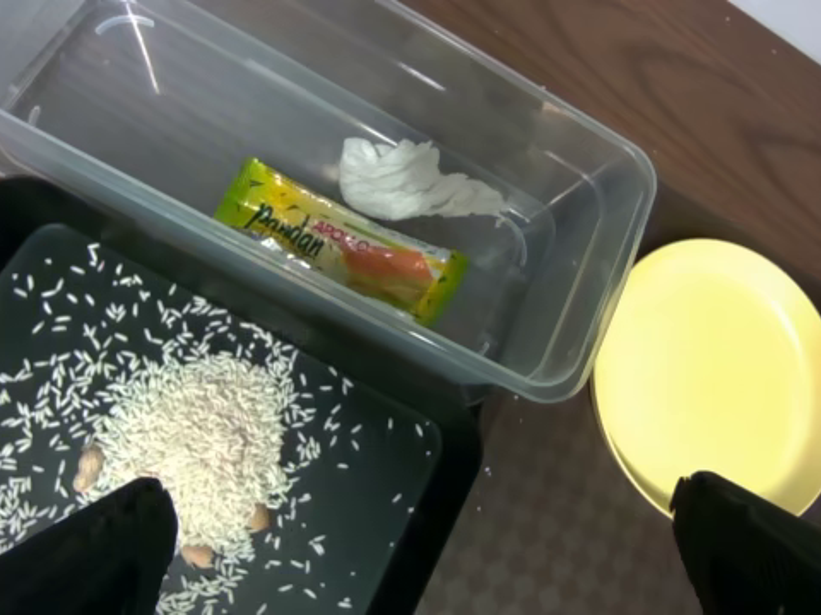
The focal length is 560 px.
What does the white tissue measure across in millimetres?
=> 40 mm.
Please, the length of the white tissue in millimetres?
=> 84 mm.
